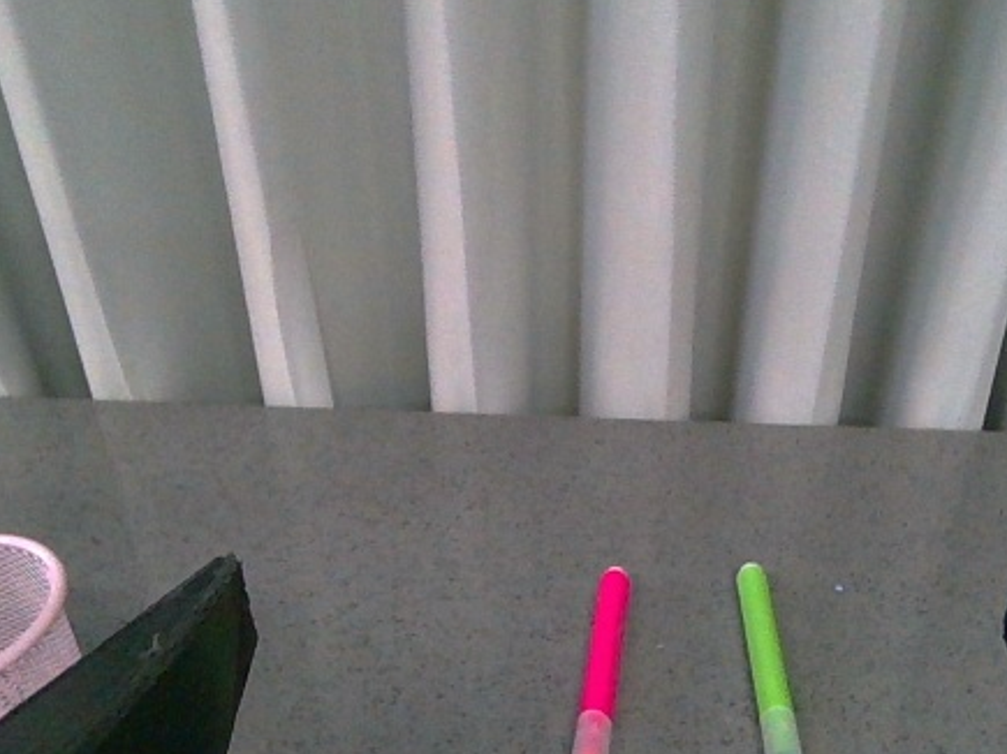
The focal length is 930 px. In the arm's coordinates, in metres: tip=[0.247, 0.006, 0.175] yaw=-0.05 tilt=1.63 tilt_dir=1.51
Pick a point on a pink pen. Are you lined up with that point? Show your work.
Pink pen: pixel (598, 664)
Where the gripper would land if it went straight down: below the image
Gap right in the image ≈ 0.014 m
Gap up in the image ≈ 0.247 m
Image right, in the arm's axes = (cos(yaw), sin(yaw)) = (cos(-0.05), sin(-0.05)) = (0.999, -0.050)
Image up, in the arm's axes = (-sin(yaw), cos(yaw)) = (0.050, 0.999)
Move = gap right × image right + gap up × image up = 0.014 × (0.999, -0.050) + 0.247 × (0.050, 0.999) = (0.026, 0.246) m
Target = tip + move = (0.247, 0.006) + (0.026, 0.246) = (0.273, 0.252) m
Distance to move = √(0.026² + 0.246²) = 0.247 m
Lined up (within 0.02 m)? 0.247 ≥ 0.02, so no
